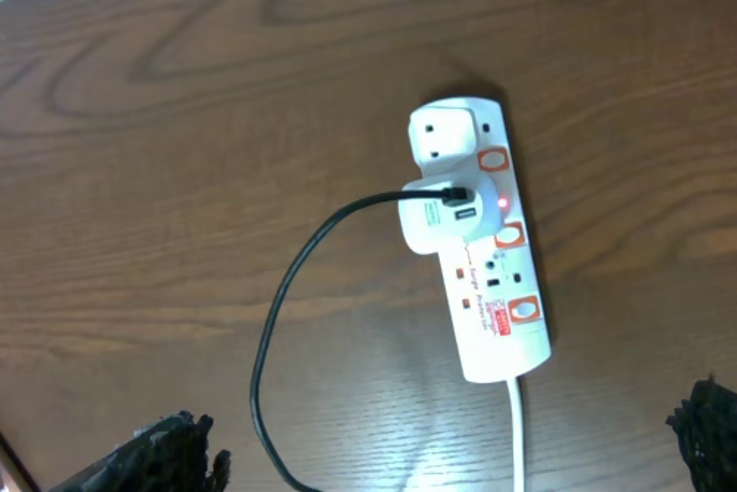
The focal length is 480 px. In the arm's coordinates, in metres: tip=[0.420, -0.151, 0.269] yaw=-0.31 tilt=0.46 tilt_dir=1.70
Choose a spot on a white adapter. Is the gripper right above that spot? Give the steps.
White adapter: pixel (474, 229)
Going straight down, the gripper lands at: (499, 307)
Gap right in the picture ≈ -0.016 m
Gap up in the picture ≈ 0.056 m
Picture right, in the arm's axes = (cos(yaw), sin(yaw)) = (cos(-0.31), sin(-0.31)) = (0.952, -0.305)
Picture up, in the arm's axes = (-sin(yaw), cos(yaw)) = (0.305, 0.952)
Move = gap right × picture right + gap up × picture up = -0.016 × (0.952, -0.305) + 0.056 × (0.305, 0.952) = (0.002, 0.058) m
Target = tip + move = (0.420, -0.151) + (0.002, 0.058) = (0.422, -0.093) m
Distance to move = √(0.002² + 0.058²) = 0.058 m
Lined up (within 0.02 m)? 0.058 ≥ 0.02, so no
